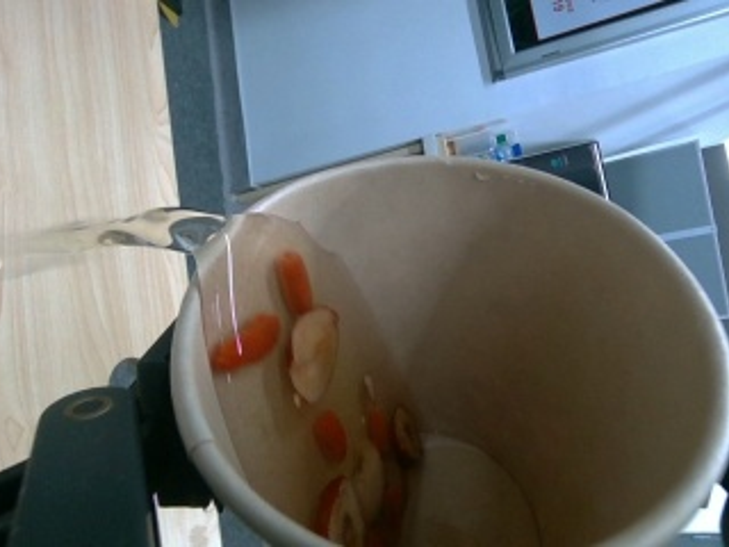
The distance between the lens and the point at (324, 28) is 1.58m.
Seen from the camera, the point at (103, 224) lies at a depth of 0.41m.
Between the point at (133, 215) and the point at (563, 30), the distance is 1.30m.
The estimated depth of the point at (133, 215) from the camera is 0.44m.
